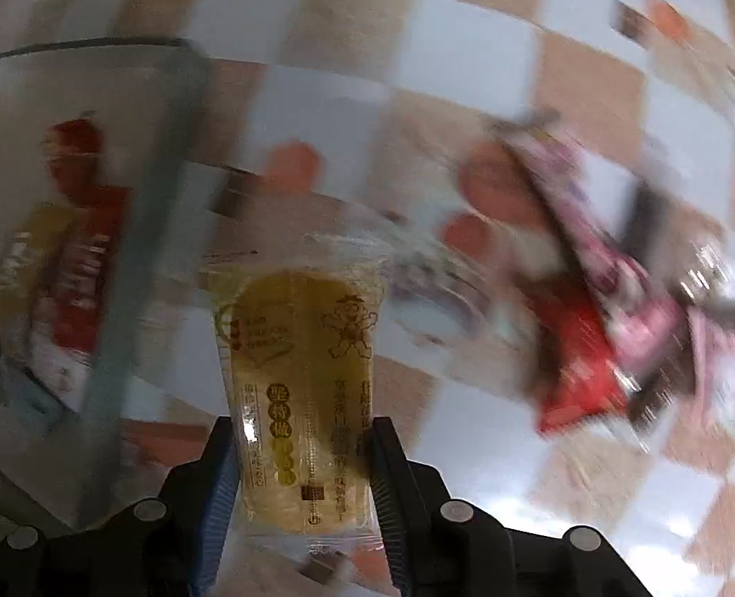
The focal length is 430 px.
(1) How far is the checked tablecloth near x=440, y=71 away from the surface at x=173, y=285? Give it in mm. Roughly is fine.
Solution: 187
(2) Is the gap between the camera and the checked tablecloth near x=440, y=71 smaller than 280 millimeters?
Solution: Yep
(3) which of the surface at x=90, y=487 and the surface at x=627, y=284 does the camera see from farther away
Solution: surface at x=90, y=487
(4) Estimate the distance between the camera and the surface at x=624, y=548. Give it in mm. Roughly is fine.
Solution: 196
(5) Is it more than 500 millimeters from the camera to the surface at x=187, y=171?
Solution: Nope
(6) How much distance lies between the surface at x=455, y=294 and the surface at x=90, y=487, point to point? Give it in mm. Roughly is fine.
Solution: 252
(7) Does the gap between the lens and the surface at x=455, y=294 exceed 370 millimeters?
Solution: Nope
